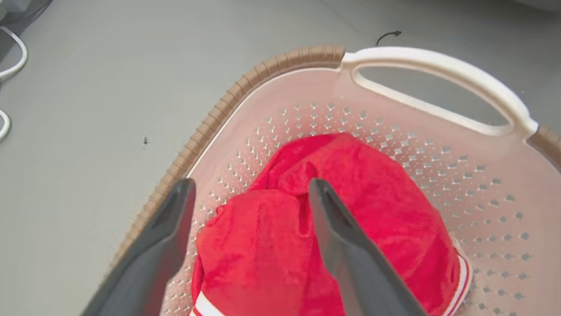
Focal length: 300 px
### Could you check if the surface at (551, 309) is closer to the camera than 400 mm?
yes

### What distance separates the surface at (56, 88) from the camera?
40.4 cm

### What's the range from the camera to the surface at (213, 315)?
21.9 cm

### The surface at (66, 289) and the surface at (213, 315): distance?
22.1 cm

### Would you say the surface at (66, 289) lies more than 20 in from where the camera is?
no

